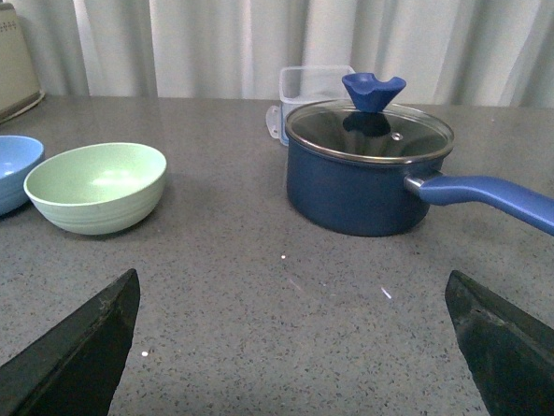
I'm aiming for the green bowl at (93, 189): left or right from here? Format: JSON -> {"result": "left"}
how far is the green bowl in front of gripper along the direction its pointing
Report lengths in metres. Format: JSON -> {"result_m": 0.298}
